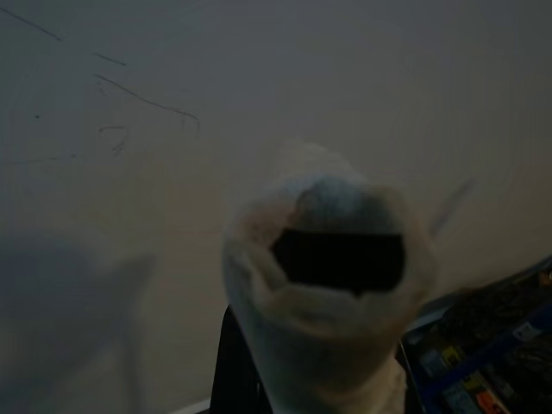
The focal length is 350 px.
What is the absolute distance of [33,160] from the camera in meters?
0.193

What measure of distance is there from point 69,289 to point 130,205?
90 mm

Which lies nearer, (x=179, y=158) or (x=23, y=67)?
(x=23, y=67)

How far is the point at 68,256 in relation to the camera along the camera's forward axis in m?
0.244

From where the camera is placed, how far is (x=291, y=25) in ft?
0.629

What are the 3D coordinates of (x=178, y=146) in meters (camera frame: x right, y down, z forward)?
(-0.061, -0.037, 0.219)

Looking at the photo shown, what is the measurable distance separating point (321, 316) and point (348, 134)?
212 millimetres

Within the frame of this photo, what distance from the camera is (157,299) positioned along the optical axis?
12.19 inches

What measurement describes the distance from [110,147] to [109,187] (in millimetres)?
29

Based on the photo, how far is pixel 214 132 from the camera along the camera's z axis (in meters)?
0.221

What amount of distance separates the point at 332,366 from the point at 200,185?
196 millimetres

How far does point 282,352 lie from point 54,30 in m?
0.172

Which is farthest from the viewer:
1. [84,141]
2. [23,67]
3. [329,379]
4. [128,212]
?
[128,212]

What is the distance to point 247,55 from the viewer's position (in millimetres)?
195

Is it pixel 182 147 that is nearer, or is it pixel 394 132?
pixel 182 147

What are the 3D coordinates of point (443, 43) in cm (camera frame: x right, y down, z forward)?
(10.9, -10.7, 23.2)

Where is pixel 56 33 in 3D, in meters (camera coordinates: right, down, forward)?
(-0.099, -0.077, 0.158)

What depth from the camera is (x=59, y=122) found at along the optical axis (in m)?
0.185

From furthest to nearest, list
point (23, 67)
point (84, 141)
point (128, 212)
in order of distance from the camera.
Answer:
point (128, 212), point (84, 141), point (23, 67)

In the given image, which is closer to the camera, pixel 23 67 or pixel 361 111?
pixel 23 67

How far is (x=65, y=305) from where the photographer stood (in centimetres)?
27.4

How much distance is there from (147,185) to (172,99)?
0.203 ft

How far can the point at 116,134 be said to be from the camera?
200mm
